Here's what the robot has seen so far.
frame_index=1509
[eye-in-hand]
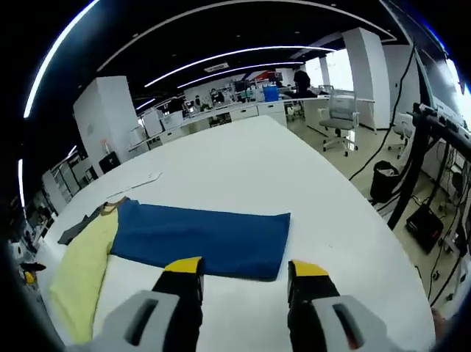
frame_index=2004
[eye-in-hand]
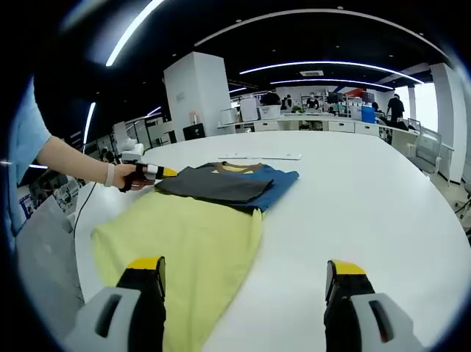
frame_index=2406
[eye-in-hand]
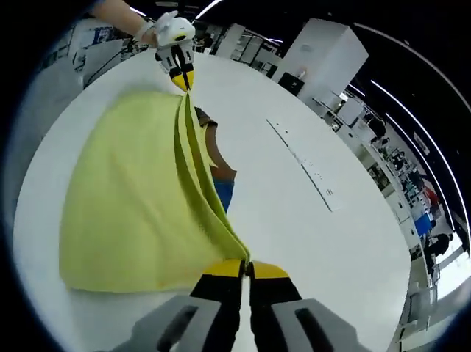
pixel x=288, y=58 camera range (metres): 2.114
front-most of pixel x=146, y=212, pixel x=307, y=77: pixel x=146, y=212
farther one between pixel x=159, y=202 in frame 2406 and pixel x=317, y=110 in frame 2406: pixel x=317, y=110 in frame 2406
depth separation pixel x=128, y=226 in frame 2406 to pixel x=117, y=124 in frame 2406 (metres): 0.059
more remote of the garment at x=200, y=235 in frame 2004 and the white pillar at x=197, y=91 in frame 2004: white pillar
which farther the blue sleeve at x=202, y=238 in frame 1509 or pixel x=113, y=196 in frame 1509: pixel x=113, y=196 in frame 1509
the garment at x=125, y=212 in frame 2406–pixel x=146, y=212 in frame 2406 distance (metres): 0.023
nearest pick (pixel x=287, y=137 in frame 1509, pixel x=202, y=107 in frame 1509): pixel x=287, y=137 in frame 1509
